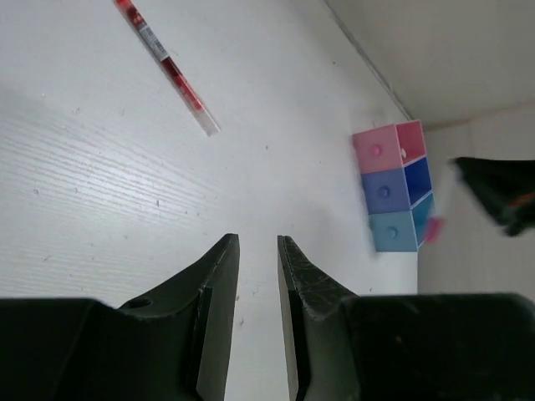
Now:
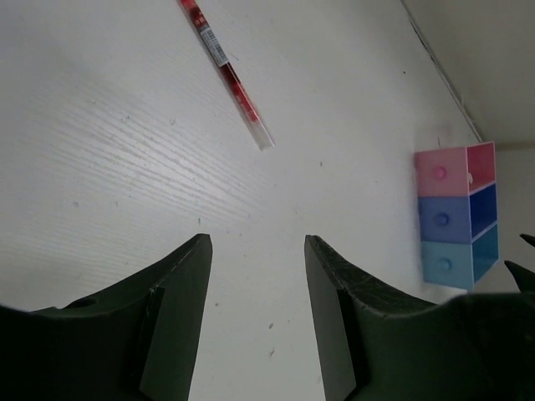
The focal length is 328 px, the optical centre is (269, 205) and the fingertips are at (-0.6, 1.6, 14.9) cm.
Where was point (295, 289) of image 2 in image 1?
[256, 262]
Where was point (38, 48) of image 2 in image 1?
out of view
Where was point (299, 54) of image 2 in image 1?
[235, 48]
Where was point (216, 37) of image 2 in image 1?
[154, 34]
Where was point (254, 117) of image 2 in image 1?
[199, 106]
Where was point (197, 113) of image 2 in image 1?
[144, 103]
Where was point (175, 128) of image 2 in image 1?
[126, 118]
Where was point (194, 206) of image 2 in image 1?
[151, 190]
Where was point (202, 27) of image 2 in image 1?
[140, 25]
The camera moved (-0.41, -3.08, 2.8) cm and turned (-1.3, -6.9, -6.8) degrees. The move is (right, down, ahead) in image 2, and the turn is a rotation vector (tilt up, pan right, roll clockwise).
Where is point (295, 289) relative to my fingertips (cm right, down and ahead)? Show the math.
Match in image 1: (256, 262)
Lens distortion: small
Without the rotation = (256, 262) rotated by (1.3, 6.9, 6.8) degrees = (289, 255)
Disparity in y = 255 - 289 = -34 px
Pixels from centre = 255 - 205 = 50 px
Depth = (focal length * move down - pixels from centre * move ahead) / disparity = (328 * (-3.08) - 50 * 2.8) / (-34) = (-1010.24 - 140) / (-34) = -1150.24 / (-34) = 33.8 cm
Right of the camera = (x - centre x) * depth / focal length = (295 - 269) * 33.8 / 328 = 2.7 cm
Down from the camera = (y - centre y) * depth / focal length = (289 - 205) * 33.8 / 328 = 8.7 cm
From the fingertips = (right, down, depth) - fingertips = (2.7, 8.7, 33.8) - (-0.6, 1.6, 14.9) = (3.3, 7.1, 18.9) cm
Between the fingers? no
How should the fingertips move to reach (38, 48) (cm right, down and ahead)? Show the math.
Match in image 1: out of view, so can't triangulate
Depth ≈ 19.1 cm
Right of the camera ≈ -13.7 cm
Down from the camera ≈ -9.2 cm
From the fingertips = (right, down, depth) - fingertips = (-13.7, -9.2, 19.1) - (-0.6, 1.6, 14.9) = (-13.1, -10.8, 4.2) cm
Between the fingers? no
